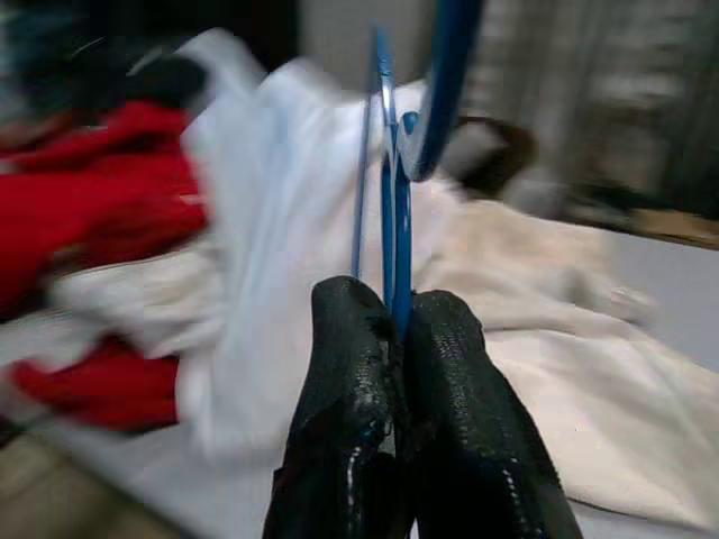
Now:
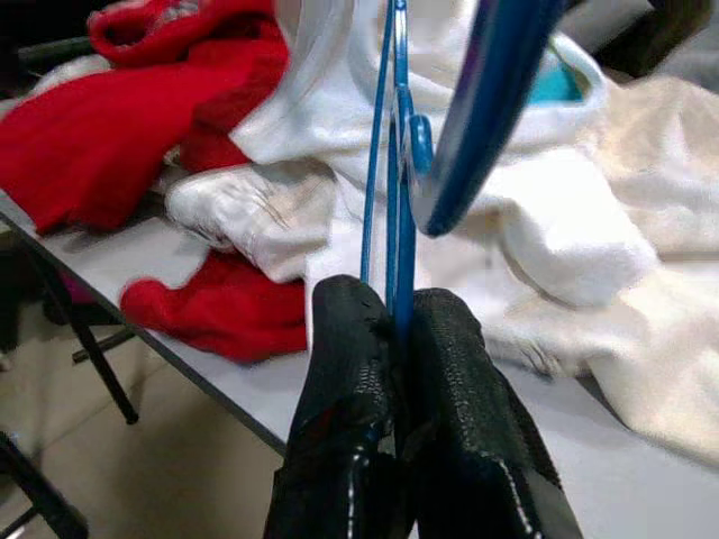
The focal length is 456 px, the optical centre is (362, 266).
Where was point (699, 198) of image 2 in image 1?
[502, 286]
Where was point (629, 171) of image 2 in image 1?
[456, 267]
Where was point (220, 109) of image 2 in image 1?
[118, 213]
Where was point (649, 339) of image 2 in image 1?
hidden
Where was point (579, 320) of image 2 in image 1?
hidden
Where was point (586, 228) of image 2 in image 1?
hidden
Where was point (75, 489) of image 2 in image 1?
out of view
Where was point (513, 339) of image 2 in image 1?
hidden
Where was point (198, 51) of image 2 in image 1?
[97, 163]
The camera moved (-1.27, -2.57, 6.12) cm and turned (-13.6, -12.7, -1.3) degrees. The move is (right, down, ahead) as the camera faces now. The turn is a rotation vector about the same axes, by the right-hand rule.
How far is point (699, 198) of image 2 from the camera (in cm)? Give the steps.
Same point in image 1: (502, 286)
Lens distortion: small
With the camera's turn undone = (502, 286) rotated by (13.6, 12.7, 1.3) degrees = (628, 177)
Disparity in x = 628 - 699 = -71 px
Pixels from centre = 628 - 362 = 266 px
Depth = (focal length · move right - pixels from centre · move ahead) / disparity = (456 · (-1.27) - 266 · 6.12) / (-71) = (-579.12 - 1627.92) / (-71) = -2207.04 / (-71) = 31.1 cm
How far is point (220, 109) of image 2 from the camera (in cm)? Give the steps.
Same point in image 1: (118, 213)
Lens distortion: small
With the camera's turn undone = (118, 213) rotated by (13.6, 12.7, 1.3) degrees = (229, 103)
Disparity in x = 229 - 220 = 9 px, too small to triangulate
Depth by eye ≈ 34.6 cm
